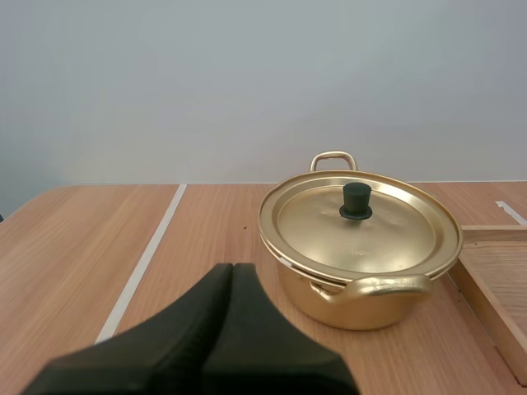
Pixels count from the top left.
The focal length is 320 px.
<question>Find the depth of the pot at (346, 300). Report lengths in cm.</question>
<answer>Around 21.7 cm</answer>
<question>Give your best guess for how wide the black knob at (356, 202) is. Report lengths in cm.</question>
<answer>Around 2.1 cm</answer>
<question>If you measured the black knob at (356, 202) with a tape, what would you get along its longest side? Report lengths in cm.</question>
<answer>Around 3.2 cm</answer>
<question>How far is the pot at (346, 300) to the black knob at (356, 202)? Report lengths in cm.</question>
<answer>Around 8.4 cm</answer>
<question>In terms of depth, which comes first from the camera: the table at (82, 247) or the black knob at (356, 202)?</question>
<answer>The black knob</answer>
